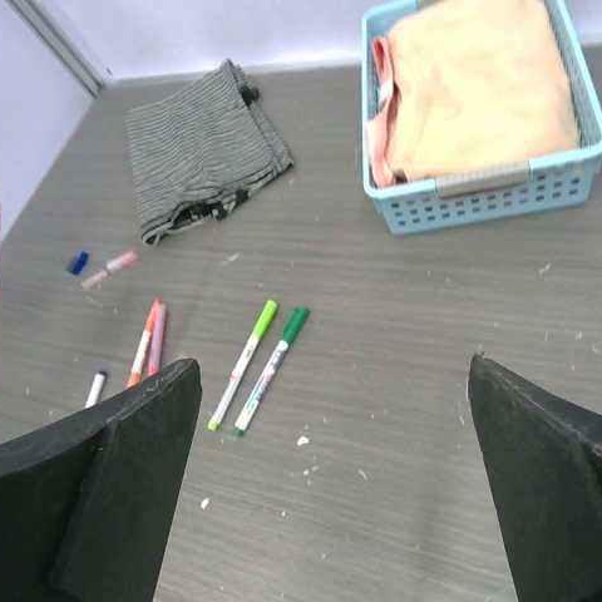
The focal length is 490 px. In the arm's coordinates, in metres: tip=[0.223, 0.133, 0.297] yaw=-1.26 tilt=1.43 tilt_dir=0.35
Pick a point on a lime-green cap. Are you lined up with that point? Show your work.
Lime-green cap: at (270, 310)
Going straight down, the gripper lands at: (442, 511)
Error right in the picture ≈ -0.153 m
Error up in the picture ≈ 0.200 m
Picture right, in the arm's axes = (cos(yaw), sin(yaw)) = (cos(-1.26), sin(-1.26)) = (0.306, -0.952)
Picture up, in the arm's axes = (-sin(yaw), cos(yaw)) = (0.952, 0.306)
Move = error right × picture right + error up × picture up = -0.153 × (0.306, -0.952) + 0.200 × (0.952, 0.306) = (0.144, 0.207) m
Goal = tip + move = (0.223, 0.133) + (0.144, 0.207) = (0.367, 0.340) m
Distance to move = √(0.144² + 0.207²) = 0.252 m
Lined up (within 0.02 m)? 0.252 ≥ 0.02, so no
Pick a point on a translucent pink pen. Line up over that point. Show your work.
Translucent pink pen: at (156, 356)
Going straight down, the gripper lands at: (442, 511)
Error right in the picture ≈ -0.290 m
Error up in the picture ≈ 0.170 m
Picture right, in the arm's axes = (cos(yaw), sin(yaw)) = (cos(-1.26), sin(-1.26)) = (0.306, -0.952)
Picture up, in the arm's axes = (-sin(yaw), cos(yaw)) = (0.952, 0.306)
Move = error right × picture right + error up × picture up = -0.290 × (0.306, -0.952) + 0.170 × (0.952, 0.306) = (0.073, 0.328) m
Goal = tip + move = (0.223, 0.133) + (0.073, 0.328) = (0.296, 0.461) m
Distance to move = √(0.073² + 0.328²) = 0.336 m
Lined up before moving (within 0.02 m)? 0.336 ≥ 0.02, so no
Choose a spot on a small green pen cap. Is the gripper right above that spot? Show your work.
Small green pen cap: at (300, 314)
Going straight down, the gripper lands at: (442, 511)
Error right in the picture ≈ -0.120 m
Error up in the picture ≈ 0.192 m
Picture right, in the arm's axes = (cos(yaw), sin(yaw)) = (cos(-1.26), sin(-1.26)) = (0.306, -0.952)
Picture up, in the arm's axes = (-sin(yaw), cos(yaw)) = (0.952, 0.306)
Move = error right × picture right + error up × picture up = -0.120 × (0.306, -0.952) + 0.192 × (0.952, 0.306) = (0.146, 0.173) m
Goal = tip + move = (0.223, 0.133) + (0.146, 0.173) = (0.369, 0.306) m
Distance to move = √(0.146² + 0.173²) = 0.226 m
Lined up (within 0.02 m)? 0.226 ≥ 0.02, so no
